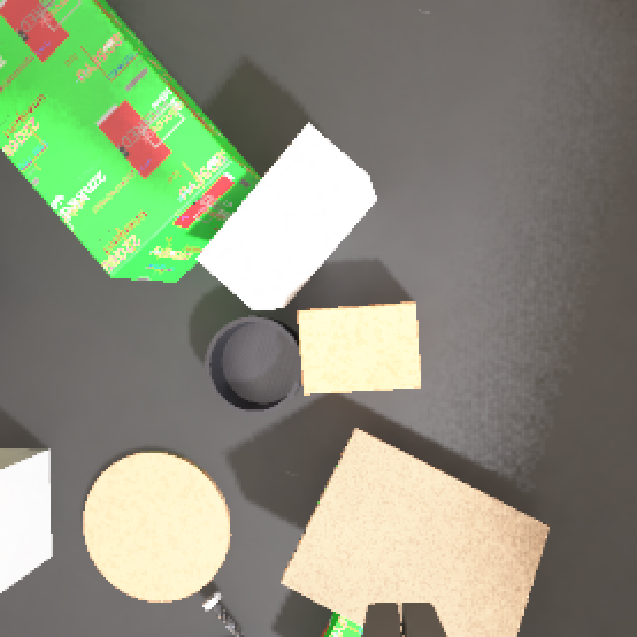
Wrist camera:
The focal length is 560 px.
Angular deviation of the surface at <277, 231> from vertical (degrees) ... 90°
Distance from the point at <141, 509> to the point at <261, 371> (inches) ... 4.7 inches
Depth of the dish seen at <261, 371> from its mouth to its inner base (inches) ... 0.7 inches
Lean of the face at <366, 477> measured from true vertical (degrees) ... 62°
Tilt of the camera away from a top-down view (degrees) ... 10°
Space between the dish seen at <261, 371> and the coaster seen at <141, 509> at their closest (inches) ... 2.0 inches
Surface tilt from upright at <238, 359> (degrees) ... 90°
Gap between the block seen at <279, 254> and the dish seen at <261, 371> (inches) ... 0.3 inches
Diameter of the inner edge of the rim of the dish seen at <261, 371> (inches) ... 2.0 inches
